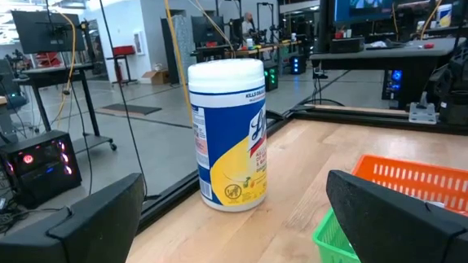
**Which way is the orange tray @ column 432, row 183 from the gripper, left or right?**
Horizontally, the orange tray @ column 432, row 183 is offset from the gripper to the right.

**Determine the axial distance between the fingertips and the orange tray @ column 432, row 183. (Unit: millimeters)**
Measured along the approach axis, the fingertips are short of the orange tray @ column 432, row 183 by 216 millimeters.

